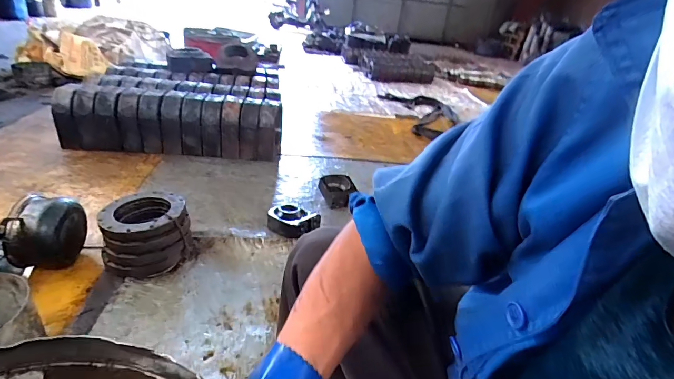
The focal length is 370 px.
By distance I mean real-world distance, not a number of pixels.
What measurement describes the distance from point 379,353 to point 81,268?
1091mm

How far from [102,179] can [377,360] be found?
1.655m

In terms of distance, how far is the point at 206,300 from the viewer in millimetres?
1103

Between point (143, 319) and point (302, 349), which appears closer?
point (302, 349)

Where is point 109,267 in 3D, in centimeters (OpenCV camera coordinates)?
(-68.9, 23.5, 112.3)

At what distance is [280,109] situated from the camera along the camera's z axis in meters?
2.198

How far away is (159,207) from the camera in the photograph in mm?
1263

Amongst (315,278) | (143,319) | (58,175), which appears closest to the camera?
(315,278)

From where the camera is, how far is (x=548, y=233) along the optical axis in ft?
0.827

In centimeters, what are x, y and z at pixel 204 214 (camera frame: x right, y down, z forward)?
(-53.0, 10.0, 147.8)

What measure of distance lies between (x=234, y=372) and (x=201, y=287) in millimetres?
316

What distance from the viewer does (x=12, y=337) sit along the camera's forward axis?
0.771 meters

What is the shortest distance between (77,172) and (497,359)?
193.4cm

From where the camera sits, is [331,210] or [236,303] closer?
[236,303]

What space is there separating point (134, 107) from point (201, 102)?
13.11 inches

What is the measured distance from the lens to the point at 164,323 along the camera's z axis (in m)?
1.005

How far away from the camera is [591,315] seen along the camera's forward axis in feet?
0.693

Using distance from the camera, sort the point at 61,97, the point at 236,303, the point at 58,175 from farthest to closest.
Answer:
the point at 61,97
the point at 58,175
the point at 236,303

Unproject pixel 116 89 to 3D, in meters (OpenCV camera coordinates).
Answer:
(-1.156, -0.525, 1.939)

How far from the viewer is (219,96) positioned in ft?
7.013

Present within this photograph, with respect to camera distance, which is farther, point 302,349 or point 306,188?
point 306,188

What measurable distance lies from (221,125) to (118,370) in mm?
1605

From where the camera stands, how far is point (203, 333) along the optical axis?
1007 millimetres
